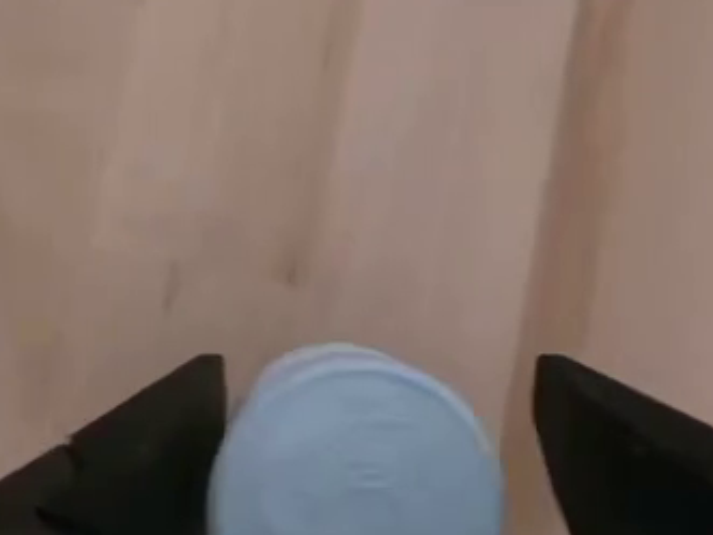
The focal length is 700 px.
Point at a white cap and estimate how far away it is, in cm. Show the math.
Location: (358, 479)
Opposite edges: (212, 495), (502, 495)
Size in pixels = 502 - 212 = 290 px
Physical size ≈ 3.3 cm
Depth = focal length × physical size / size in pixels = 700 × 3.3 / 290 = 8.0 cm
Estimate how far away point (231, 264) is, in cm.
14.7
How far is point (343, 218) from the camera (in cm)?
14.9
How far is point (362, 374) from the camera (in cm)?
7.9
